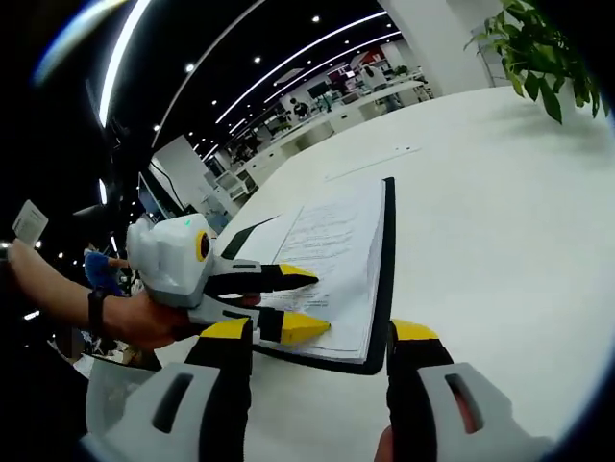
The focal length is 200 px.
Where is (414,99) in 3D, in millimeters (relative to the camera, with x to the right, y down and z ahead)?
(2306, -3134, 3510)

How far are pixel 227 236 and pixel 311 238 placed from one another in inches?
17.75

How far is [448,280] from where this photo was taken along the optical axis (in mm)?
158

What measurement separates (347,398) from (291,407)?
5.8cm

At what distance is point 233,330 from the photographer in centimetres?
8.8

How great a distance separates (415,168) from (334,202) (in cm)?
16.9

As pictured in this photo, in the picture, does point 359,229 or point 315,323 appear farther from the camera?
point 359,229

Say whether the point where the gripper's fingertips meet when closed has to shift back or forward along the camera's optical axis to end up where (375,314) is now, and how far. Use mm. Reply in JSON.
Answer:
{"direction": "forward", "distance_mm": 53}

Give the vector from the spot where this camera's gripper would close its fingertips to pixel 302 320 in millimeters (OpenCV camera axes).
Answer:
(-16, 17, 50)

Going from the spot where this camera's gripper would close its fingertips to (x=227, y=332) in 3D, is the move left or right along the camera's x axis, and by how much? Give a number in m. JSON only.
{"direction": "left", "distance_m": 0.048}

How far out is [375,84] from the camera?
3285mm

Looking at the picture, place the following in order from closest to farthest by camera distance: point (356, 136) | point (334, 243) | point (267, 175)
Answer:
point (334, 243) → point (356, 136) → point (267, 175)

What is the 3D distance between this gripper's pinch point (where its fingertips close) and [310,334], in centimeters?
6.0

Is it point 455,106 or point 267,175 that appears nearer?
point 455,106

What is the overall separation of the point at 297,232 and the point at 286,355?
0.23 metres

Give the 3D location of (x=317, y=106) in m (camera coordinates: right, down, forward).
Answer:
(0.075, -3.530, 4.773)

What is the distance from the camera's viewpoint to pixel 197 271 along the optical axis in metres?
0.15

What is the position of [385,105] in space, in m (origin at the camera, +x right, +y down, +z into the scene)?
(1.578, -2.888, 3.656)

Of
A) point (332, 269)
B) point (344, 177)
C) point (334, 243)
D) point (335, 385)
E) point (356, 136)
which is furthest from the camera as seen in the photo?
point (356, 136)

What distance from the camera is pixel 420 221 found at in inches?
9.23

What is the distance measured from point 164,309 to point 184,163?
16.433 ft

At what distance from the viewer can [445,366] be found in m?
0.05

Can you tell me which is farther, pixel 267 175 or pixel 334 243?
pixel 267 175

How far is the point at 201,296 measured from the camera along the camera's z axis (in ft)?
0.52

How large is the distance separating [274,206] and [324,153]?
348 millimetres

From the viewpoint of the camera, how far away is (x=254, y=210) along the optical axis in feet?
2.29

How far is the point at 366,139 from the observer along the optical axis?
63.8 cm
